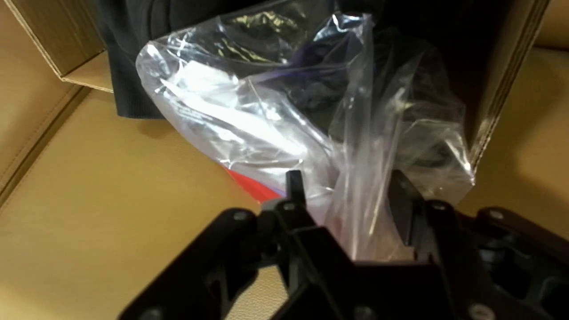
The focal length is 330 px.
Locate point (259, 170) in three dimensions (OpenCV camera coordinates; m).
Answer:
(-0.016, 0.005, 0.196)

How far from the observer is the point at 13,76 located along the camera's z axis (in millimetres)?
365

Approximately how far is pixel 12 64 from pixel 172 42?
0.975ft

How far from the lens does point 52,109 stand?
36.6 centimetres

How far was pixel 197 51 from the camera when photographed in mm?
193

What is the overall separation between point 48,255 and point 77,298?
2.10 inches

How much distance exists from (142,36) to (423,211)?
20.2 centimetres

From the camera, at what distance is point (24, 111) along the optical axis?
35.5 cm

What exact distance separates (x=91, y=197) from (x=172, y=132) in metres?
0.095

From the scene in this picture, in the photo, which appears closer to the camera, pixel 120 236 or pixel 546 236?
pixel 546 236

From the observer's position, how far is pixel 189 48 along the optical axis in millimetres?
195

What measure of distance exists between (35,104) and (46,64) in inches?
2.05

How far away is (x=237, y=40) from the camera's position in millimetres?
189

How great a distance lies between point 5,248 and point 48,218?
0.042 meters

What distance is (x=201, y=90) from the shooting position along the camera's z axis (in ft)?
0.637

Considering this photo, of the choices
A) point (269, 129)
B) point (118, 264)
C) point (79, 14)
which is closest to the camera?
point (269, 129)

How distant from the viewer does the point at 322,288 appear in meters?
0.078

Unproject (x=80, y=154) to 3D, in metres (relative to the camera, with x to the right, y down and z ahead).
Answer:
(-0.210, -0.007, 0.332)

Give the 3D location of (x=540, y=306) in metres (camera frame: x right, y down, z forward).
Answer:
(0.079, 0.045, 0.101)

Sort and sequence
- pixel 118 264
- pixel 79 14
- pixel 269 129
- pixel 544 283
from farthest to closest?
pixel 79 14 > pixel 118 264 > pixel 269 129 > pixel 544 283

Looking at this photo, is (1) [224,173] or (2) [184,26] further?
(1) [224,173]

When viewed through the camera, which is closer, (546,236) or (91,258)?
(546,236)

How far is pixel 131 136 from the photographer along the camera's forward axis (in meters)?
0.333
